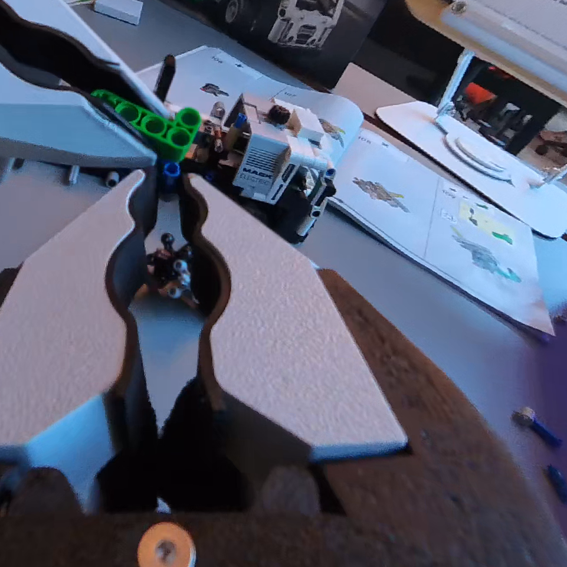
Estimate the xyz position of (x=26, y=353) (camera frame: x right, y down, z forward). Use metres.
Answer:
(-0.042, 0.011, 0.071)

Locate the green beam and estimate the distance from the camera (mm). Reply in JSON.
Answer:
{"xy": [157, 129], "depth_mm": 129}

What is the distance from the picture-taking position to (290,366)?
79 millimetres

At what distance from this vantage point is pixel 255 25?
538 millimetres

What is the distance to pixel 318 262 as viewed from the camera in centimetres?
33.0

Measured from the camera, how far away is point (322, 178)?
28.8cm

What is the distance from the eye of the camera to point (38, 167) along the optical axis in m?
0.256

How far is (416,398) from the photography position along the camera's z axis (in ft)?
0.258

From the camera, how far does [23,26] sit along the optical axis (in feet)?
0.365

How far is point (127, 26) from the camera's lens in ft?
1.472
